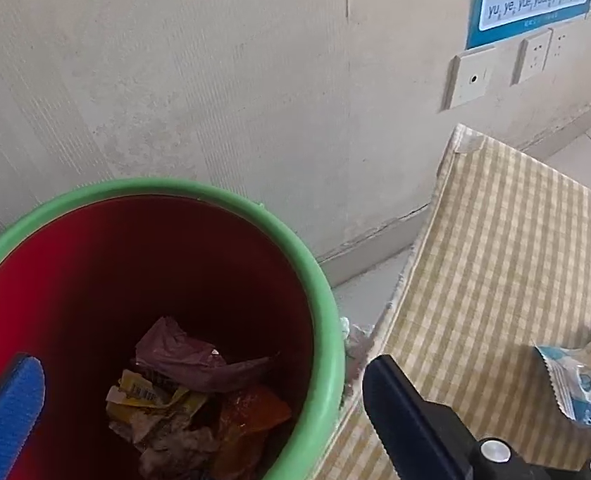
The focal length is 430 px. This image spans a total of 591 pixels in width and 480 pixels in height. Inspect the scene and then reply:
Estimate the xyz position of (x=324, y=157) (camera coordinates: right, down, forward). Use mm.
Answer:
(36, -97, 510)

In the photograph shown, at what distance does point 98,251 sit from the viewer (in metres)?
0.31

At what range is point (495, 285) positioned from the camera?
0.26 meters

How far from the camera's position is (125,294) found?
0.36 m

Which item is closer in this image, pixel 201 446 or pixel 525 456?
pixel 525 456

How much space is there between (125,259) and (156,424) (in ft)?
0.53

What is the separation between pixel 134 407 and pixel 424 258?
291 millimetres

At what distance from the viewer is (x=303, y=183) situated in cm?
52.5

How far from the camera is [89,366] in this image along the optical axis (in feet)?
1.19

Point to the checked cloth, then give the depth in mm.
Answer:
[518,249], 269 mm

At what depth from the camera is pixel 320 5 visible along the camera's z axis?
35.0 centimetres

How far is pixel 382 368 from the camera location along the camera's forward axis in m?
0.11

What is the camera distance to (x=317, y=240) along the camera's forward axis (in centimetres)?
64.3

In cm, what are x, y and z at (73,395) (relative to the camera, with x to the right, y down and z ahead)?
(-19.7, 14.4, 33.9)

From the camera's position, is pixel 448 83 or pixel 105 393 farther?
pixel 448 83

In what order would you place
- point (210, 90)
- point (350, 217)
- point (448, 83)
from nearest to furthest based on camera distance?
1. point (210, 90)
2. point (448, 83)
3. point (350, 217)

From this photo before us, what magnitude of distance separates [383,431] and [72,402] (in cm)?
33.9

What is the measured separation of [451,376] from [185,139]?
300mm
